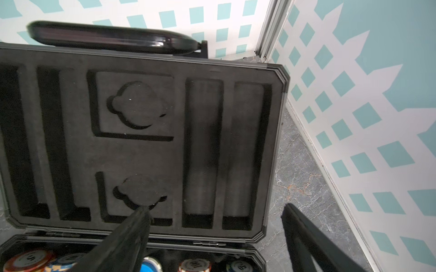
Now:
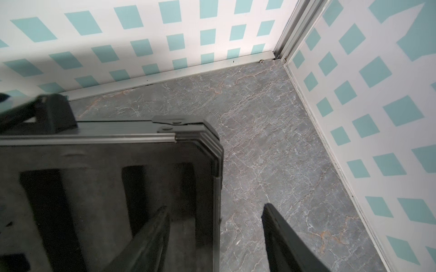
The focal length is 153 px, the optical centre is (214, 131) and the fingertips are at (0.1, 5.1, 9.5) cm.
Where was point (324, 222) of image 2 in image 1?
[291, 178]
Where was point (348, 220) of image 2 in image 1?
[312, 177]
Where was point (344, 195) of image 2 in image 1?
[309, 158]
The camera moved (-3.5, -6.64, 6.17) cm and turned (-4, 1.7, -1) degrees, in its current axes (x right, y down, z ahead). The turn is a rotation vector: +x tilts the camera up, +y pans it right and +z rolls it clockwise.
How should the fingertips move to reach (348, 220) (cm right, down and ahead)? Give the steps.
Match in image 1: (312, 177)
Lens distortion: small
Corrected for the turn = (312, 177) rotated by (4, -1.7, 1) degrees = (303, 166)
Shift in y = 166 - 220 = -54 px
Pixels from centre = 166 - 131 = 35 px
Depth = (focal length * move down - pixels from centre * move ahead) / shift = (153 * (-6.64) - 35 * 6.17) / (-54) = (-1015.92 - 215.95) / (-54) = -1231.87 / (-54) = 22.8 cm
Right of the camera ≈ 20.1 cm
Down from the camera ≈ 12.4 cm
From the fingertips = (right, down, depth) - fingertips = (20.1, 12.4, 22.8) - (0.1, 5.1, 9.5) = (20.0, 7.3, 13.3) cm
Between the fingers? no
